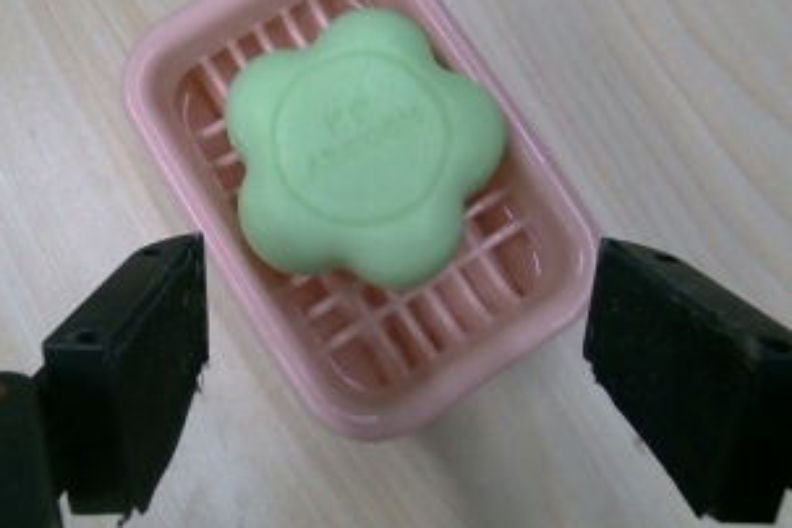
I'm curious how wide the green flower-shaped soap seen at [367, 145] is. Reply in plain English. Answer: I'd estimate 6 cm.
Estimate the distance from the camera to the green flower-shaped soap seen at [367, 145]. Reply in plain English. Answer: Maybe 12 cm.
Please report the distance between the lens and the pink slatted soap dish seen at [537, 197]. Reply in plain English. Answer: I'd estimate 15 cm.
